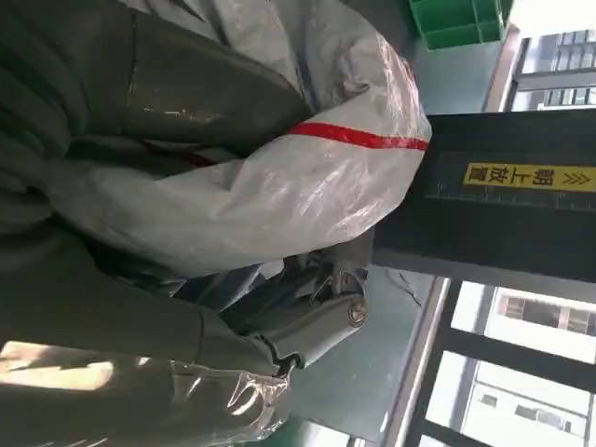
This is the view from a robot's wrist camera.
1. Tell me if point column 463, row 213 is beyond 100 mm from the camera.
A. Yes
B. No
A
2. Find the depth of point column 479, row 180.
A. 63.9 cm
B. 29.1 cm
B
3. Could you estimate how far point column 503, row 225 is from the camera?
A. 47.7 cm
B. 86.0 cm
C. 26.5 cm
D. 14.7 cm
C
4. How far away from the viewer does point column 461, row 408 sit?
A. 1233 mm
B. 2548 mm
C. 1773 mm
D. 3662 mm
B
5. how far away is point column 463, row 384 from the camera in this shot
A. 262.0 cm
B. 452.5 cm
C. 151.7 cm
A
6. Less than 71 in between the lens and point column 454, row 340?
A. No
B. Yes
A
